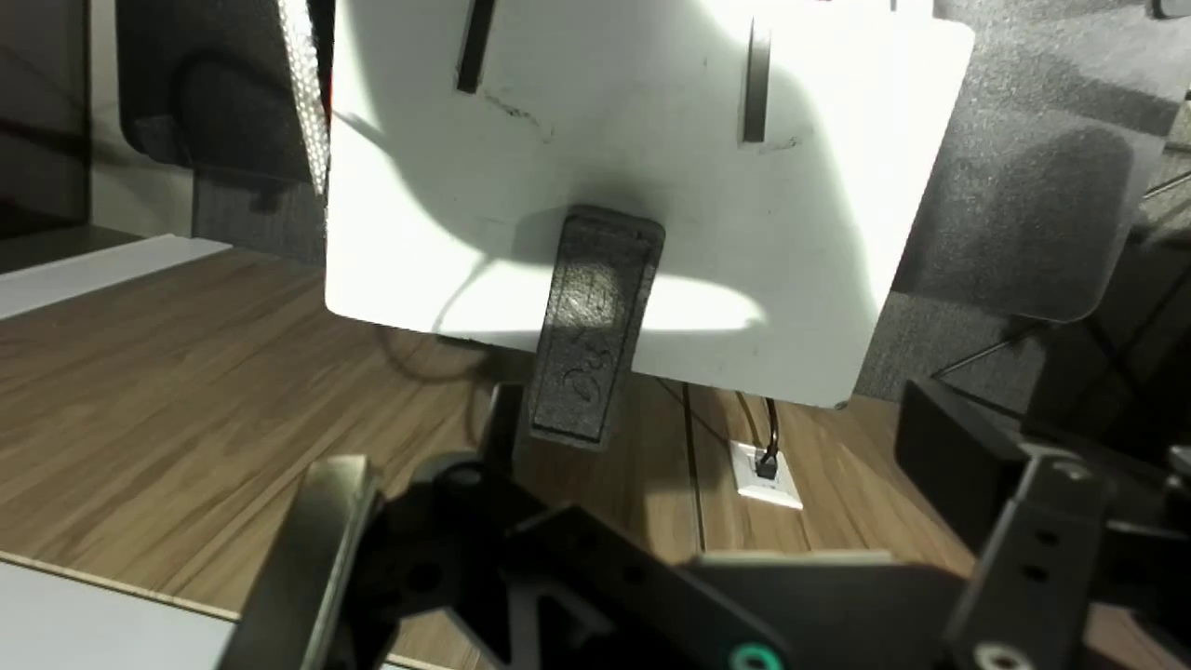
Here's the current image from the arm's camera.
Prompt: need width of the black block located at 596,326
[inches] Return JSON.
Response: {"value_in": 2.0}

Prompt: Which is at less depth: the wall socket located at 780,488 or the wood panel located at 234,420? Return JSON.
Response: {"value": "wood panel"}

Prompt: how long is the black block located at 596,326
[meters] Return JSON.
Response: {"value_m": 0.126}

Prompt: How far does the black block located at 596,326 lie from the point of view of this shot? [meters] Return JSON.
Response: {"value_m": 0.356}

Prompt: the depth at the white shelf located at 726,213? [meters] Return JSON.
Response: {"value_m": 0.355}

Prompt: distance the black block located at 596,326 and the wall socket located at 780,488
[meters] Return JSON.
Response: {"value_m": 0.651}

